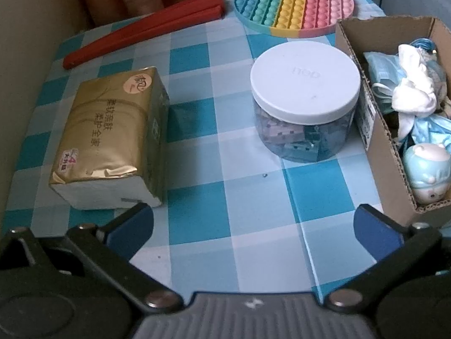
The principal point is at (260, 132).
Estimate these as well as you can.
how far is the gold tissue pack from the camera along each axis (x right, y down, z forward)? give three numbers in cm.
(-12.1, 2.4, 24.0)
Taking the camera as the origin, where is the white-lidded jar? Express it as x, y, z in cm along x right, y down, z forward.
(4.3, -4.0, 26.3)
